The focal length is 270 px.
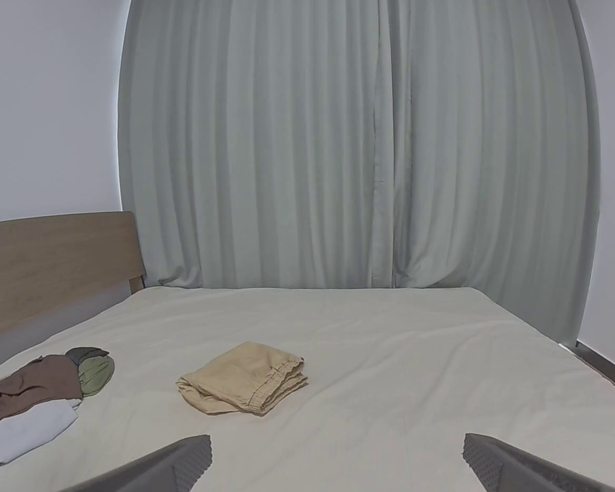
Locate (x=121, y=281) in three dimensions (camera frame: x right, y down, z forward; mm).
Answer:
(-1058, 162, 1400)

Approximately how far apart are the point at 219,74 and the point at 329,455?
176.3 centimetres

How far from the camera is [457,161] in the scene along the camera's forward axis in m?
1.283

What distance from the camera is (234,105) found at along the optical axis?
1.413 metres

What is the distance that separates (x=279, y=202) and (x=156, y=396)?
1094 millimetres

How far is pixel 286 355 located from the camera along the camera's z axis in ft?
2.064

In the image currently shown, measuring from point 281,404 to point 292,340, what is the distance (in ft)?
1.037

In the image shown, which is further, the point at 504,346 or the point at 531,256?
the point at 531,256

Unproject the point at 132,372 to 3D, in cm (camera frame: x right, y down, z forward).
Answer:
(-49.7, 32.6, 64.2)

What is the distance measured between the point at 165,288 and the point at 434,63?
1.917 metres

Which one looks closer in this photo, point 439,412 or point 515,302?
point 439,412

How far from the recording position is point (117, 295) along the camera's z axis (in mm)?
1353

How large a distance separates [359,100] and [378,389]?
1356 millimetres

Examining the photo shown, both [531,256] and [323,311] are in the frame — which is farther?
[531,256]

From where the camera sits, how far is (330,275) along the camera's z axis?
1505 millimetres

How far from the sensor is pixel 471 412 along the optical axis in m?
0.420

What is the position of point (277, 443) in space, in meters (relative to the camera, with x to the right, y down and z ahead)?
(-0.059, 0.336, 0.395)

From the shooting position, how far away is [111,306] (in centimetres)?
130.5

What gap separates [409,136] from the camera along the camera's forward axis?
133.0 centimetres

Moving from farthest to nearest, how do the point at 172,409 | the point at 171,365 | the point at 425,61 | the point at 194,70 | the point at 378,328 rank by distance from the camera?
the point at 194,70 > the point at 425,61 > the point at 378,328 > the point at 171,365 > the point at 172,409

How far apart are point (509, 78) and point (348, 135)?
959 mm

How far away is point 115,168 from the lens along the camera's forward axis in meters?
1.506

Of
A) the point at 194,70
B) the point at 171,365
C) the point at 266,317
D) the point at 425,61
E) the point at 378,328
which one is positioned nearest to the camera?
the point at 171,365
